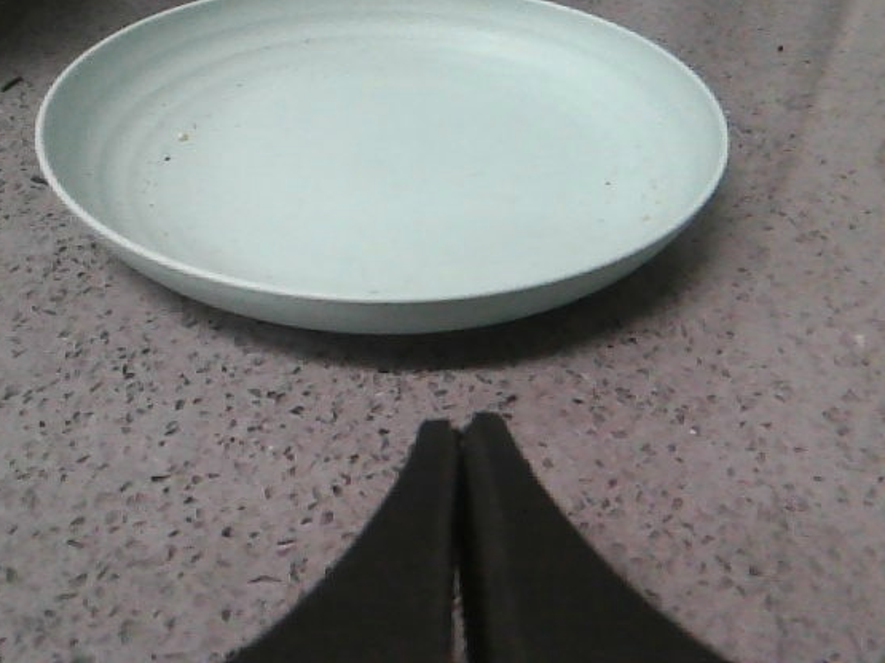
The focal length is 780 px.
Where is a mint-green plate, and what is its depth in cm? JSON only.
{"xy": [381, 137], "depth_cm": 27.0}
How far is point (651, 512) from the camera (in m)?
0.160
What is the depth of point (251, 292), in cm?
16.9
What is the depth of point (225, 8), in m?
0.296
